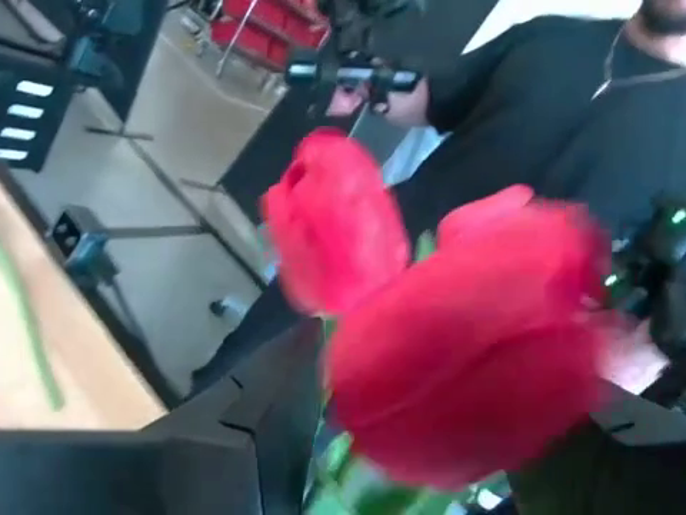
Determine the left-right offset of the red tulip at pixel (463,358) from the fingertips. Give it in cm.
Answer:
Right 0.5 centimetres.
